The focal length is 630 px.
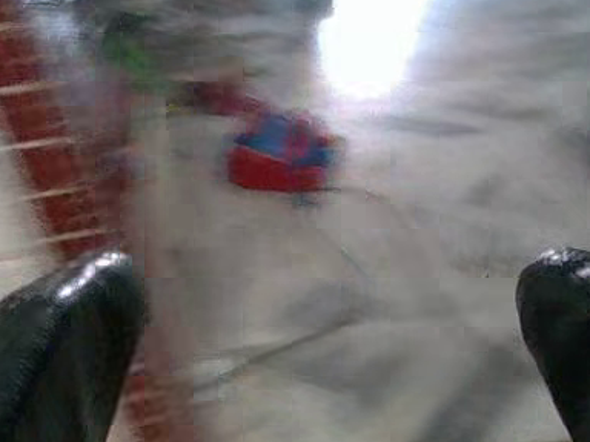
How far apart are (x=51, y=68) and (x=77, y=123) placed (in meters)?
0.06

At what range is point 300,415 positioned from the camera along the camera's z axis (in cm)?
95.1

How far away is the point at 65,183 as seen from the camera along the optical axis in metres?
0.56

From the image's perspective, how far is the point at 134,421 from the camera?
30.23 inches

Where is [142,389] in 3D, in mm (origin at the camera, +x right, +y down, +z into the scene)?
(-182, 201, 741)

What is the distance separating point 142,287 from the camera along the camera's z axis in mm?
105

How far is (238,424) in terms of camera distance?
94.8cm

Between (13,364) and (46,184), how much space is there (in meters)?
0.53

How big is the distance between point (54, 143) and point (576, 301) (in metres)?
0.52

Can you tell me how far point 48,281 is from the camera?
83mm

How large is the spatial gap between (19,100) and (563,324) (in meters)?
0.51

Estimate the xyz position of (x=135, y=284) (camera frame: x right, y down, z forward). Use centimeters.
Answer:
(-2.6, 1.0, 10.1)

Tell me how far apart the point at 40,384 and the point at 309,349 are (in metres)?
1.01

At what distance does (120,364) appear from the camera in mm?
92

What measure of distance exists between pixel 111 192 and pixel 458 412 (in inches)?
24.16

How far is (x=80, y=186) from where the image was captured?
564 millimetres

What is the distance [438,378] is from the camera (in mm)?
981

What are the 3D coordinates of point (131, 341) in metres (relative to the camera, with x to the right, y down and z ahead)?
(-0.025, 0.019, 0.097)
